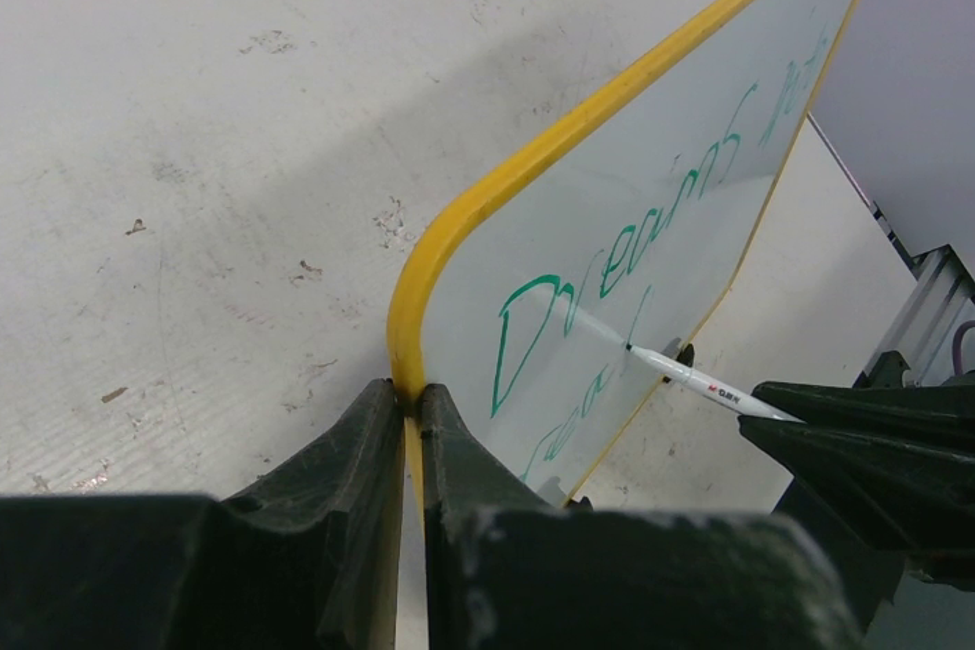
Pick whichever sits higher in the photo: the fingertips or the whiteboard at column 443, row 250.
The whiteboard at column 443, row 250
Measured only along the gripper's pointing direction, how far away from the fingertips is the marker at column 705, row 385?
7.6 centimeters
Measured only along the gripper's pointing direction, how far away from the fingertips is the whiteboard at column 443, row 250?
0.9 centimeters
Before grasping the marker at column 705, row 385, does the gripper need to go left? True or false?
False
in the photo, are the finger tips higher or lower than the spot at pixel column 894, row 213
Lower
